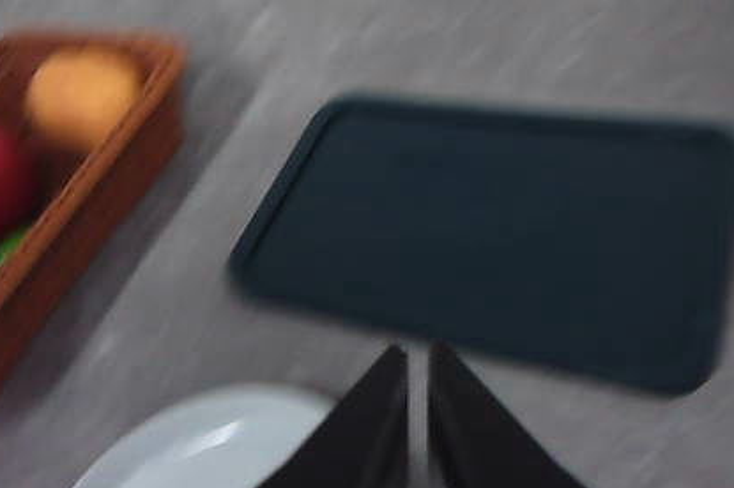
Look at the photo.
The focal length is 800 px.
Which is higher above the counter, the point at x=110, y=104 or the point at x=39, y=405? It's the point at x=110, y=104.
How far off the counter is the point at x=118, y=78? It's 0.061 meters up.
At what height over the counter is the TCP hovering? The tips are 0.235 meters up.
